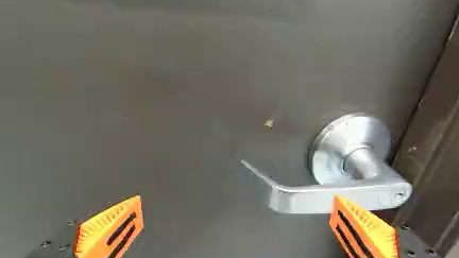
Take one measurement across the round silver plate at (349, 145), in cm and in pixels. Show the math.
Actual size ≈ 8.4 cm
Edges: (310, 169), (384, 125)
Apparent size = √((384 - 310)² + (169 - 125)²) = 86 px
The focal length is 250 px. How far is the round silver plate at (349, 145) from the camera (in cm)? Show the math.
Depth = focal length × actual size / apparent size = 250 × 8.4 / 86 = 24.4 cm
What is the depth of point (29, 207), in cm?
22.7
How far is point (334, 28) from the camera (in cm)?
20.8
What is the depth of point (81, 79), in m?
0.190
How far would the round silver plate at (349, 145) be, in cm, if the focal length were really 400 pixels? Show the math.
Depth = focal length × actual size / apparent size = 400 × 8.4 / 86 = 39.1 cm
